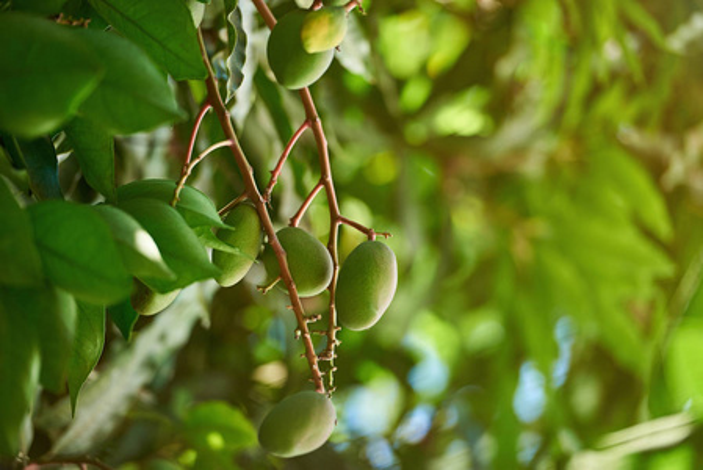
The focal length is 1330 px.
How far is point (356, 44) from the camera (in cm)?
124.3
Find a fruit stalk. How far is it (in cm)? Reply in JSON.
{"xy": [263, 215], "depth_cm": 92.2}
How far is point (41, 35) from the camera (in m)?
0.67
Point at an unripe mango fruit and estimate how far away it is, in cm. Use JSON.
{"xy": [365, 285], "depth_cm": 90.9}
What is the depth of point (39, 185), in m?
0.79
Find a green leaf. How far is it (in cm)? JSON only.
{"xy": [127, 86], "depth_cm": 71.0}
